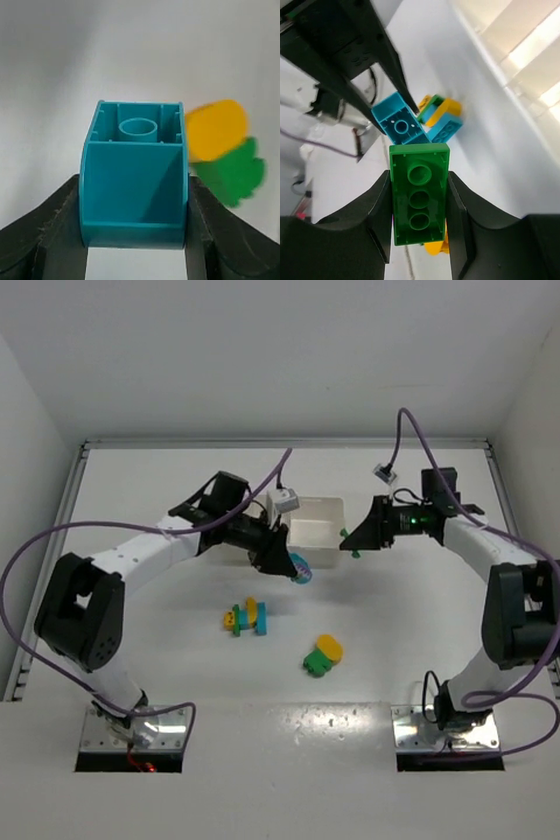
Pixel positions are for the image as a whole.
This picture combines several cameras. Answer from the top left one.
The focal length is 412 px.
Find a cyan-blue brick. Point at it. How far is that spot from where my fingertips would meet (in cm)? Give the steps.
Where the fingertips would meet: pixel (136, 184), depth ~ 14.9 cm
Cyan-blue brick: pixel (134, 175), depth ~ 12.4 cm
Forward = object depth - fingertip depth = 12.4 - 14.9 = -2.5 cm
Right of the fingertips ~ 0.1 cm
Down from the fingertips ~ -0.6 cm
Straight-line distance = sqrt(forward**2 + right**2 + down**2) = sqrt((-2.5)**2 + 0.1**2 + (-0.6)**2) = 2.6 cm
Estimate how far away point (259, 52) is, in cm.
39.0
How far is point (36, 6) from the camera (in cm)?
29.1
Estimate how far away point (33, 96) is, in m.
0.28
